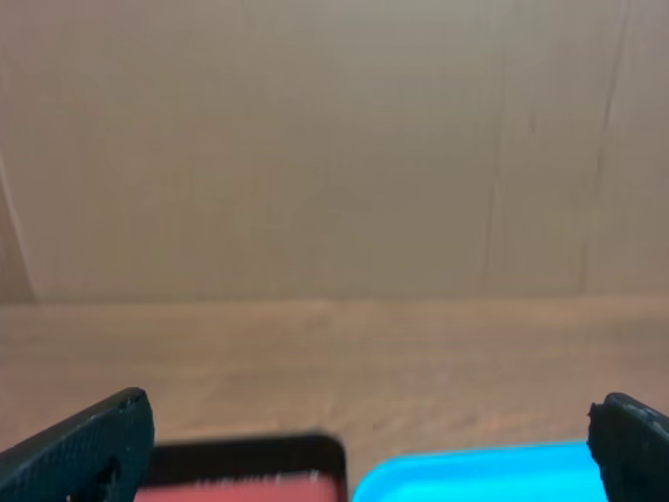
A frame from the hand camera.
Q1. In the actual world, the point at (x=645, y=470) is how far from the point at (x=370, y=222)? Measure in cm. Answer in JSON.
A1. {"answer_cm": 56.7}

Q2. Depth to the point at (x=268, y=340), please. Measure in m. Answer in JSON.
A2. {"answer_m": 0.577}

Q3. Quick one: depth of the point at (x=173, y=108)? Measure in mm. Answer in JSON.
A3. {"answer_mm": 607}

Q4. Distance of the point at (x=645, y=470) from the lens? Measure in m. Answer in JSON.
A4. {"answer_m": 0.074}

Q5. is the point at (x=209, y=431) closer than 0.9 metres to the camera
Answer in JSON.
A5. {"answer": true}

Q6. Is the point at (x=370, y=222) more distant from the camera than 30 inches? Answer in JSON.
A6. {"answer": false}

